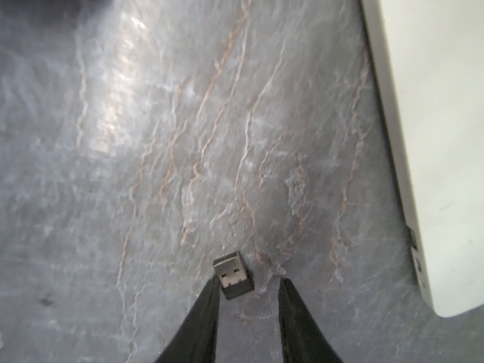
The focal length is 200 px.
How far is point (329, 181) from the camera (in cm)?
8.6
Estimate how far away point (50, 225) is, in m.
0.082
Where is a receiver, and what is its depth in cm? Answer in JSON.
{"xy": [233, 275], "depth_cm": 9.4}
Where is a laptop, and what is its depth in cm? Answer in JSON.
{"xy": [473, 141], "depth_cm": 7.2}
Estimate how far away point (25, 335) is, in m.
0.098
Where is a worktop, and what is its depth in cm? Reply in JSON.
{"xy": [144, 156], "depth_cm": 7.6}
